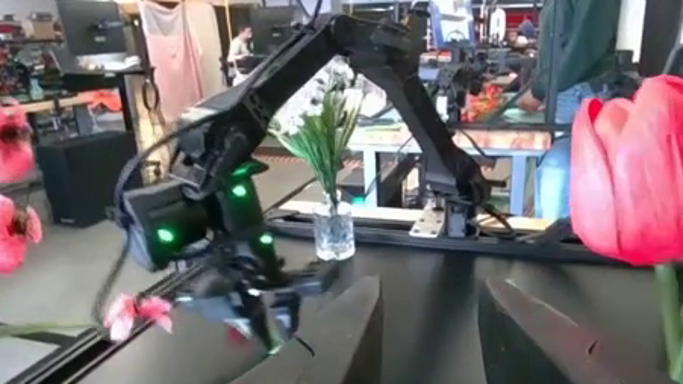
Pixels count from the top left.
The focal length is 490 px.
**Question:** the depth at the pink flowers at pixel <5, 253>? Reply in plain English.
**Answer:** 20.0 cm.

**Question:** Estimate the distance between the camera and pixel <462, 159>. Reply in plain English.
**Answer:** About 76.4 cm.

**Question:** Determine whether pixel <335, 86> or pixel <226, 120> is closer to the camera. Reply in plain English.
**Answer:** Pixel <226, 120>.

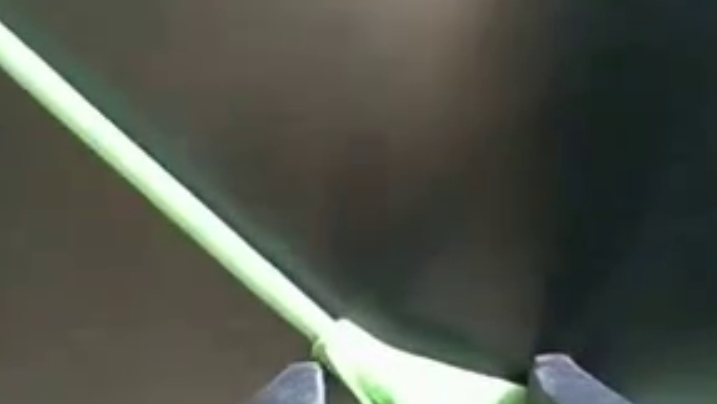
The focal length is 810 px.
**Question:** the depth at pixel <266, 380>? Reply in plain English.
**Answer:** 10.8 cm.

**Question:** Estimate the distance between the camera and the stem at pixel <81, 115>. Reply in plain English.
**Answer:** About 10.5 cm.

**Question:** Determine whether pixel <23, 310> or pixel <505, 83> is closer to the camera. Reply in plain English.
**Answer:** Pixel <505, 83>.

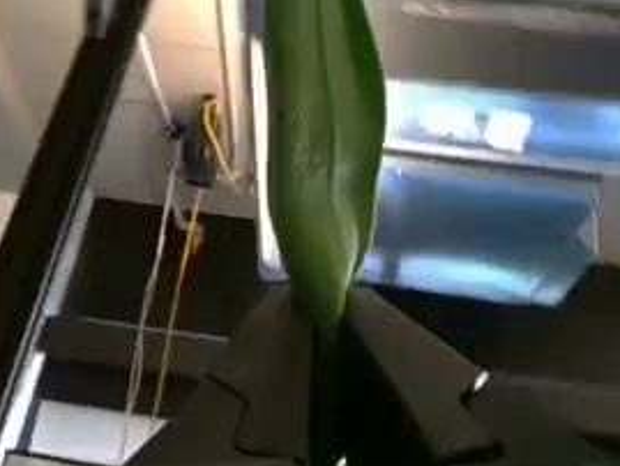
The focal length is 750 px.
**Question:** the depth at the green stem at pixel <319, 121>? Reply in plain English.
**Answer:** 9.8 cm.

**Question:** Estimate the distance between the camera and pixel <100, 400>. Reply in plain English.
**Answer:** About 300.4 cm.

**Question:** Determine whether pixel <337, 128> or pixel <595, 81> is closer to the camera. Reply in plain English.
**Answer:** Pixel <337, 128>.

